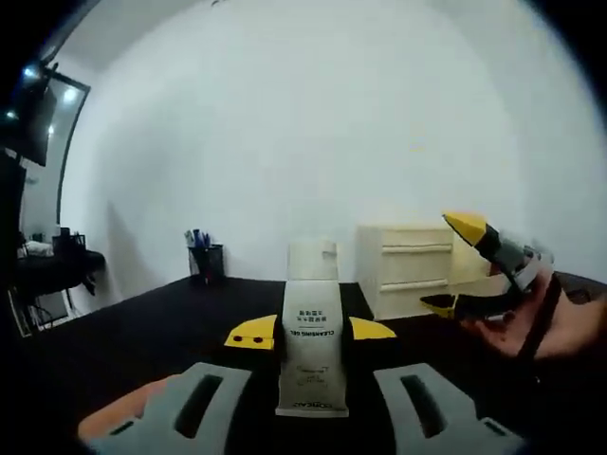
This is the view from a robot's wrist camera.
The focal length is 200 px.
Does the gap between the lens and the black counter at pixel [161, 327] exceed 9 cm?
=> yep
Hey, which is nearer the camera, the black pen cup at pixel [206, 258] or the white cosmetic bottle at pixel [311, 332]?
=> white cosmetic bottle
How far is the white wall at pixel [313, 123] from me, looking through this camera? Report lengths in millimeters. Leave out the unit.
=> 485
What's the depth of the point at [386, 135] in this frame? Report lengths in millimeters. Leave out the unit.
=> 466
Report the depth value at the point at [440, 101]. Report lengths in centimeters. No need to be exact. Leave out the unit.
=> 43
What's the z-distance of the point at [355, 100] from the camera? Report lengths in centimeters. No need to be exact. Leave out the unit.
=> 47
